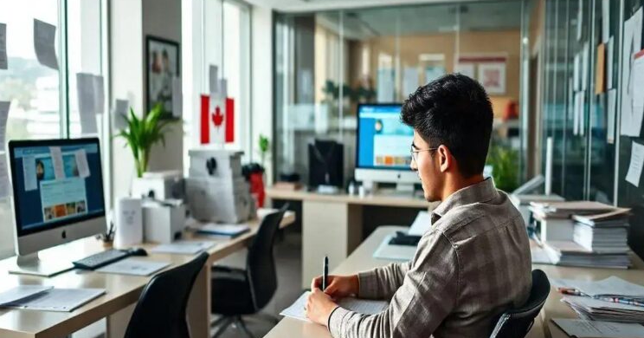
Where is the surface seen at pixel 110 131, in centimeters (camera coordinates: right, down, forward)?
(-137, -24, 385)

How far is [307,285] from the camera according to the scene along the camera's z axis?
4766 mm

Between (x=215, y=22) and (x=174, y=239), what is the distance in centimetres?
301

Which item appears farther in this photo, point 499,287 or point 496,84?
point 496,84

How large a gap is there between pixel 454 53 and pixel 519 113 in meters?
0.88

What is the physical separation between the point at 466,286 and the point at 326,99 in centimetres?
516

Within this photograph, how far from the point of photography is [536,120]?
562 cm

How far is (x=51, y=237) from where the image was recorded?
239 cm

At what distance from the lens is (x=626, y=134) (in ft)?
7.38

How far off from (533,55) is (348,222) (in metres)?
2.62

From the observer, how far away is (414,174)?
4.44 metres

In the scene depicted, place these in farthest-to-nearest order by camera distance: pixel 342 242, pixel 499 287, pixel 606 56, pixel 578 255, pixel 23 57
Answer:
pixel 342 242 → pixel 23 57 → pixel 606 56 → pixel 578 255 → pixel 499 287

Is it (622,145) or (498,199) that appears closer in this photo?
(498,199)

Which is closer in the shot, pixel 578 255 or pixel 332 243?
pixel 578 255

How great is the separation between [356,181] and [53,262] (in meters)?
3.42

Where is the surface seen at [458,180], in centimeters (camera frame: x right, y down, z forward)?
(31, 3, 137)

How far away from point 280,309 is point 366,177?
119 centimetres

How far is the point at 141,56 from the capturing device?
3.82 metres

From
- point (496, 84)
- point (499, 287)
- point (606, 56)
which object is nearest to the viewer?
point (499, 287)

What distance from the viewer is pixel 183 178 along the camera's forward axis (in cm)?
352

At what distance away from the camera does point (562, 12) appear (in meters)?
3.93

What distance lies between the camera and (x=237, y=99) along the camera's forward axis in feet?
20.0

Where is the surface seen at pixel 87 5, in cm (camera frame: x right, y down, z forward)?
(-148, -103, 375)
